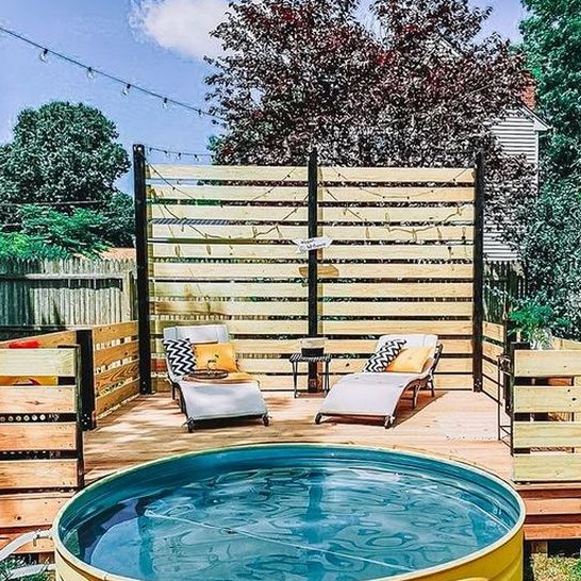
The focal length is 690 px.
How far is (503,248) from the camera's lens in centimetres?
1752

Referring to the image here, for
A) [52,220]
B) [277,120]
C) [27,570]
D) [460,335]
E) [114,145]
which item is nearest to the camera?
[27,570]

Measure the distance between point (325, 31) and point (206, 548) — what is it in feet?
27.5

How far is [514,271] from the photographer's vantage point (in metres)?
10.6

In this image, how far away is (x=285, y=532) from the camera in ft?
14.6

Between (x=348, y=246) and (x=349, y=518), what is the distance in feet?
15.1

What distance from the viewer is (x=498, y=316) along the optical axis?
10.3m

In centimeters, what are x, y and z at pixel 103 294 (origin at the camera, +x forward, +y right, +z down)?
(1172, -318, 6)

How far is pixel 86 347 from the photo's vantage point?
6438mm

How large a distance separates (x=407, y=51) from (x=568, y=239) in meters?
3.67

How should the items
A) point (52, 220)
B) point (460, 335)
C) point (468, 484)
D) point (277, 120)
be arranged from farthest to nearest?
point (52, 220), point (277, 120), point (460, 335), point (468, 484)

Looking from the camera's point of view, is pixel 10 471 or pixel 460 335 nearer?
pixel 10 471

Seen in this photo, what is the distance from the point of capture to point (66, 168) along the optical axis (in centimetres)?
3164

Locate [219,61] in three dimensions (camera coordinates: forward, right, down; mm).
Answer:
(11514, -1178, -3819)

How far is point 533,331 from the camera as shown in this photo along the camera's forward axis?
6.85m

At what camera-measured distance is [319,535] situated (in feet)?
14.4

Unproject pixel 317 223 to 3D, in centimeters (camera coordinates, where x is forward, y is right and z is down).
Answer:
(866, 34, -84)

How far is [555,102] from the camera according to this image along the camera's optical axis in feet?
77.6

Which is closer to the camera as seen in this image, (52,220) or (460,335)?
(460,335)

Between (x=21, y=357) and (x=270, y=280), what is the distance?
4665 mm

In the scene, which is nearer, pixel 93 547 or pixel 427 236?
pixel 93 547

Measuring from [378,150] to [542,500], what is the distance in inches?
263

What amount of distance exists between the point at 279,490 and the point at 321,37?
7383 mm
